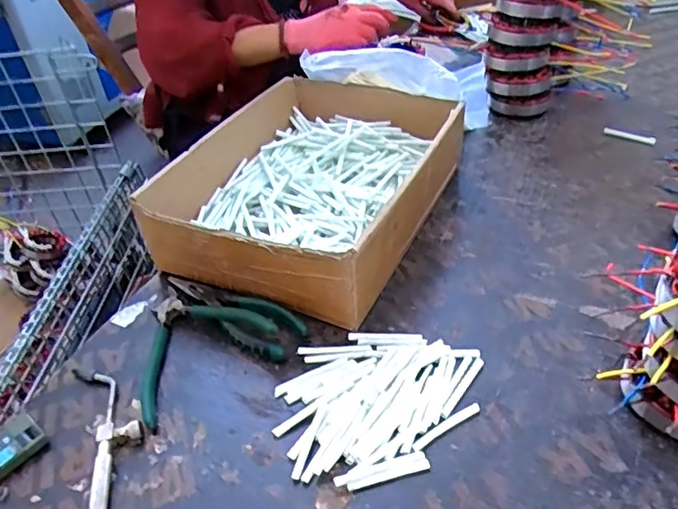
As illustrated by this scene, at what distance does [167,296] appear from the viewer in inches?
21.05

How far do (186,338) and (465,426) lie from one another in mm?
250

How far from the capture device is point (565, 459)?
0.389 meters

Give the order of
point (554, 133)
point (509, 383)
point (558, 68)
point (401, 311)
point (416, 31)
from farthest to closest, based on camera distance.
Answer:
point (416, 31) > point (558, 68) > point (554, 133) > point (401, 311) > point (509, 383)

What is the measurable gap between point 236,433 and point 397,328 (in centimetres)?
16.4

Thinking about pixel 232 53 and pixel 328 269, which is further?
pixel 232 53

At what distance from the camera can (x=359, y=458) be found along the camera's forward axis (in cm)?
39.7

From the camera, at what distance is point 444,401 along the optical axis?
0.429 metres

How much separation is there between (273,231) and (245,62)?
0.403m

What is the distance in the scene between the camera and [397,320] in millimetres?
502

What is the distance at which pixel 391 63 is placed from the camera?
667mm

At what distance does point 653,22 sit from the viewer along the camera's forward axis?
3.283 ft

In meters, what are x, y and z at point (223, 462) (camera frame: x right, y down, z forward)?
(-0.085, 0.153, 0.410)

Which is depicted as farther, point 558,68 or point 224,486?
point 558,68

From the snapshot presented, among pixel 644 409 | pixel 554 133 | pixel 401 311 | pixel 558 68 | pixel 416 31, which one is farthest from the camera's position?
pixel 416 31

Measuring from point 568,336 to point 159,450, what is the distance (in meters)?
0.345

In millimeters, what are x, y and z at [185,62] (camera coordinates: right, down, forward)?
(-259, -323, 934)

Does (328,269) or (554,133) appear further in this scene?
(554,133)

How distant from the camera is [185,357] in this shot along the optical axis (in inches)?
19.13

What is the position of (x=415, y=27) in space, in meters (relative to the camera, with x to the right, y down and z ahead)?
(0.147, -0.437, 1.070)

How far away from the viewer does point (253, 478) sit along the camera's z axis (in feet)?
1.300

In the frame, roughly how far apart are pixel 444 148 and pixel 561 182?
16.2cm

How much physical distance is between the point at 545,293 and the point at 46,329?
748 mm
